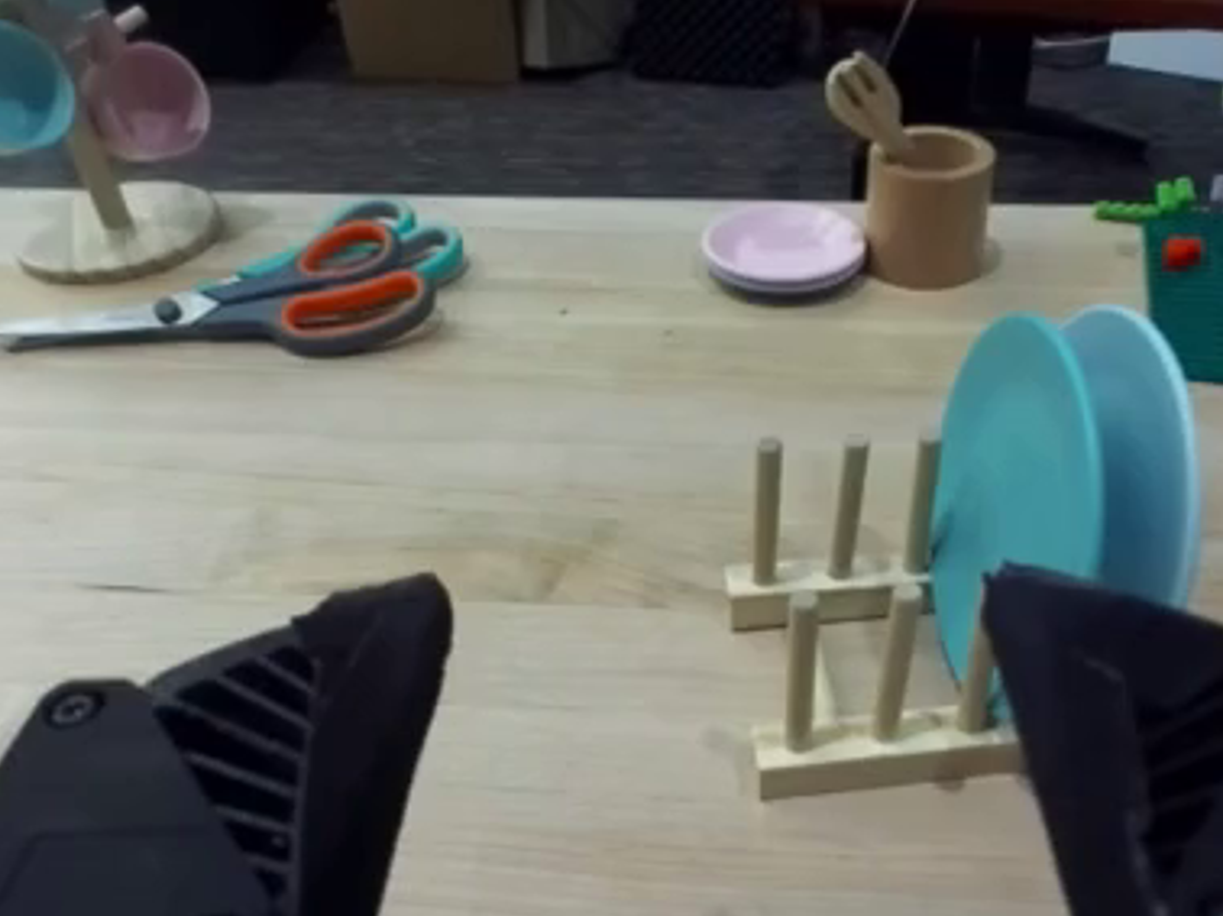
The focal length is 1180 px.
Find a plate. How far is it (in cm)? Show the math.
Location: (771, 244)
Edges: (703, 244), (862, 244)
Span in pixels = 862 - 703 = 159 px
Physical span ≈ 7.7 cm
Distance from the camera = focal length * physical span / span in pixels = 1180 * 7.7 / 159 = 57.1 cm
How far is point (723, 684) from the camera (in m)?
0.377
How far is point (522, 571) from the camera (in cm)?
41.9
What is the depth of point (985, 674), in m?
0.327
